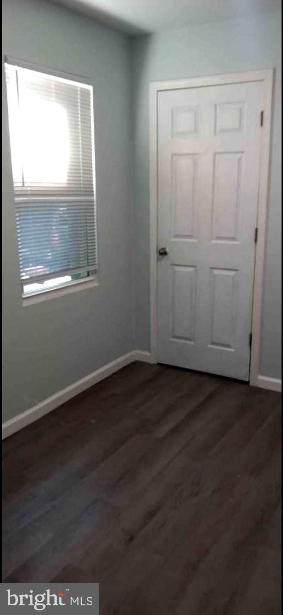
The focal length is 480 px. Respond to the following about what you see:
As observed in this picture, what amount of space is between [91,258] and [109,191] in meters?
0.48

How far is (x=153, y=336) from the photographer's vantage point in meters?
3.66

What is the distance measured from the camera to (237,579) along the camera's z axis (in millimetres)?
1715

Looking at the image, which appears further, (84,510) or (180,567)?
(84,510)

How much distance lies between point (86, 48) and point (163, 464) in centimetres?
243

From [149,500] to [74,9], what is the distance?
8.61 feet

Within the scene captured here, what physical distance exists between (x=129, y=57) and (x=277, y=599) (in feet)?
10.5

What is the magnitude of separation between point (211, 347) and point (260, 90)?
66.2 inches

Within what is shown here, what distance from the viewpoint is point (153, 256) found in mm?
3507

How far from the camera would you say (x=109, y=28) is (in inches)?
119

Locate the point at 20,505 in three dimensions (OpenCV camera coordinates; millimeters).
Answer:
(-535, 873, 2121)

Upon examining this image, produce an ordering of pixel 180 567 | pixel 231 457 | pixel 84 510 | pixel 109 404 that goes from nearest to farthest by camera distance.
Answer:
pixel 180 567 → pixel 84 510 → pixel 231 457 → pixel 109 404

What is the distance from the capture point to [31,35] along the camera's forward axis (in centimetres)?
250

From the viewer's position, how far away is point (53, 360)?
2.95 metres

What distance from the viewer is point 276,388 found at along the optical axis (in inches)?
125

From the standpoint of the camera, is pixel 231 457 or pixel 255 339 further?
pixel 255 339

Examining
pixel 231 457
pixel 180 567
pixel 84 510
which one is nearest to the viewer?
pixel 180 567

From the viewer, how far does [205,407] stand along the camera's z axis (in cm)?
298

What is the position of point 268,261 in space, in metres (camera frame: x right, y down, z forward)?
(0.81, -0.29, 3.06)

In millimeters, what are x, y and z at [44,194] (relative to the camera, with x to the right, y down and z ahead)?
(-553, -643, 2735)

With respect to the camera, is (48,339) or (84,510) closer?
(84,510)

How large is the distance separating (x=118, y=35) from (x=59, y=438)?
256cm

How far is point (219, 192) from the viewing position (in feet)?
10.3
